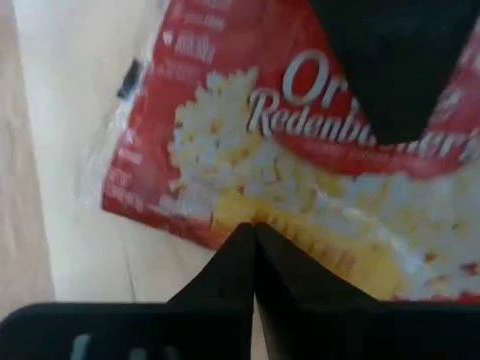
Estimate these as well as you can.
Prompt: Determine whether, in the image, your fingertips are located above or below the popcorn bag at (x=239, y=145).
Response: below

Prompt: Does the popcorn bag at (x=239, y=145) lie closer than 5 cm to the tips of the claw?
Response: yes

